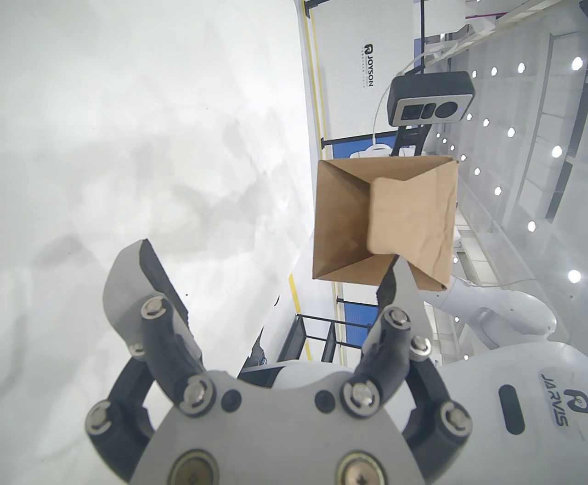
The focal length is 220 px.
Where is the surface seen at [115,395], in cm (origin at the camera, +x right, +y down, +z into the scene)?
(-5.5, 5.0, 6.9)

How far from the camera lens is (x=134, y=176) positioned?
0.19 metres

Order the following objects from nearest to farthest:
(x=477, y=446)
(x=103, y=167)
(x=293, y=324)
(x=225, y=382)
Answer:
1. (x=225, y=382)
2. (x=103, y=167)
3. (x=477, y=446)
4. (x=293, y=324)

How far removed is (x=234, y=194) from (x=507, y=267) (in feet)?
18.91

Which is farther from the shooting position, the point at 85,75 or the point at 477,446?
the point at 477,446

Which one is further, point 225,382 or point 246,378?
point 246,378

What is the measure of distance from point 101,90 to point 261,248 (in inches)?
12.16

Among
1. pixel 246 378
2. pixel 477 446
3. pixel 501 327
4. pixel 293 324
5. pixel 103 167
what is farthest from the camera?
pixel 293 324

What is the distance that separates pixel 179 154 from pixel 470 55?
739.8 centimetres

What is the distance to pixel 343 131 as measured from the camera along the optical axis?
271.5cm

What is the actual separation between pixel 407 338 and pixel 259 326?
39.2cm

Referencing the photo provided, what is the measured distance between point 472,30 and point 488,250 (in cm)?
426.6

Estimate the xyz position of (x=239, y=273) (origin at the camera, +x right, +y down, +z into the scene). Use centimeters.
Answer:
(-6.7, 4.3, 35.5)

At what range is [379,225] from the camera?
118 millimetres

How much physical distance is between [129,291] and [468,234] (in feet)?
21.60

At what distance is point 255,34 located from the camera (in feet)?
1.10

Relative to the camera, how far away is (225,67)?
28.2 centimetres

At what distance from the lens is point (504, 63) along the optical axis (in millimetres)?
3606

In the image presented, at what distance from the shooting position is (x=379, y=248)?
0.12m

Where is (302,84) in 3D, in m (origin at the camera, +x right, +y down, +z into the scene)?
(0.054, -0.417, 0.551)

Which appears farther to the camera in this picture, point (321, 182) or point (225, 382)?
point (321, 182)

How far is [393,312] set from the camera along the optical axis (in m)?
0.08

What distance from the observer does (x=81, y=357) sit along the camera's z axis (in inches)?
6.08
